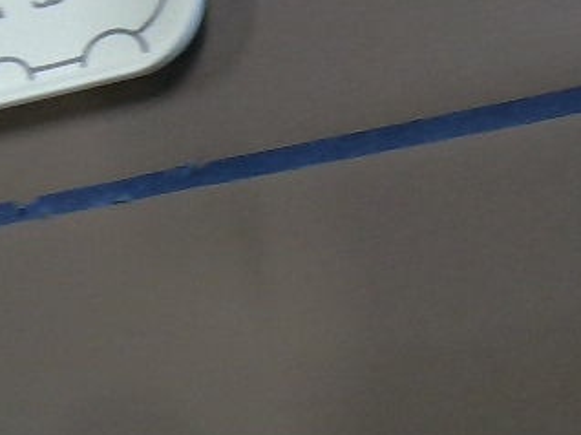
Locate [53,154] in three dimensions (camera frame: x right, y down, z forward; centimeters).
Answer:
(-10.3, -2.7, 38.2)

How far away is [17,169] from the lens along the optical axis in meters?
0.387

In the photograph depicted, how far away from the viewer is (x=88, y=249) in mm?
374

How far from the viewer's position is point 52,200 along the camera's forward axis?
38.1 cm

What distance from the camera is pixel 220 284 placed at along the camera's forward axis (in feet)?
1.163

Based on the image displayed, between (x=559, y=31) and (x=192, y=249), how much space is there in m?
0.171

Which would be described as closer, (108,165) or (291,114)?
(291,114)

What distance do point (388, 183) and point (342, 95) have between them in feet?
0.132

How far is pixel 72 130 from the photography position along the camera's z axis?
0.380 meters

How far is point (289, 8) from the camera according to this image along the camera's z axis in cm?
35.1

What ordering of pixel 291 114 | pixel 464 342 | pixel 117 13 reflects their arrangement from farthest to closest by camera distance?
pixel 117 13, pixel 291 114, pixel 464 342

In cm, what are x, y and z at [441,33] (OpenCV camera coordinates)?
(5.9, -7.2, 33.0)

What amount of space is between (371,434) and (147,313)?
10.8cm

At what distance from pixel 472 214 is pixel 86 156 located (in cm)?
16.9

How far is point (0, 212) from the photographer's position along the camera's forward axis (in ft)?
1.275

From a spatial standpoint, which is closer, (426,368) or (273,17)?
(426,368)

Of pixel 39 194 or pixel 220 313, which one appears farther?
pixel 39 194

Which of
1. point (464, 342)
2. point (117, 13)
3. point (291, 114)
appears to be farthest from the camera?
point (117, 13)

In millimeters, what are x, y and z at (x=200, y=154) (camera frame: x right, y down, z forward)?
(-37, -26, 360)

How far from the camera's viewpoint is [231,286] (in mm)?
353

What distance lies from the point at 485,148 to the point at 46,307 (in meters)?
0.201

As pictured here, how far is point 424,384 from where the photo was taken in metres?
0.325
